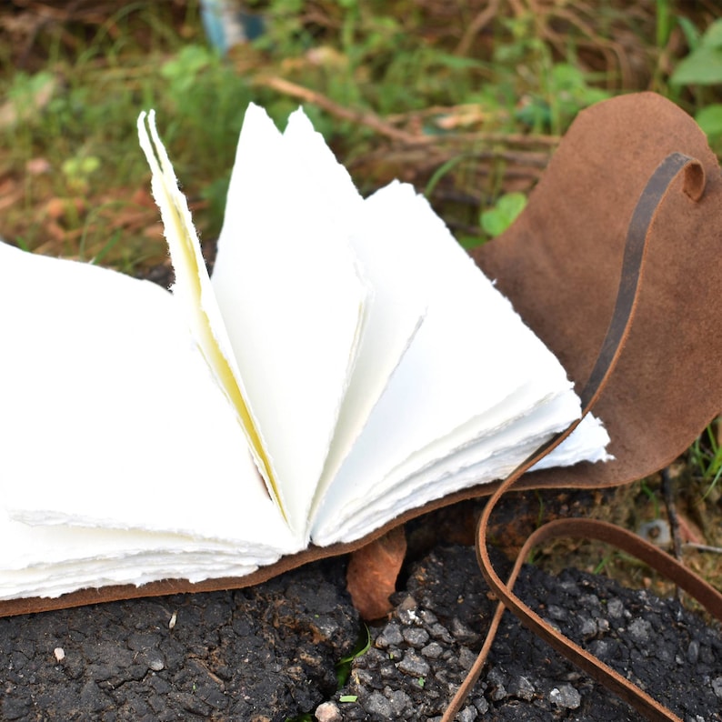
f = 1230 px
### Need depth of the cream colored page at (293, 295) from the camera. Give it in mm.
Around 440 millimeters

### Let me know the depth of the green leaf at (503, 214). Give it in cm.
Around 65.3 centimeters

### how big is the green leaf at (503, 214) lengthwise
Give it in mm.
Around 28 millimeters

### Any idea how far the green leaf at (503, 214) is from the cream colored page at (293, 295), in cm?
Around 24.1 centimeters

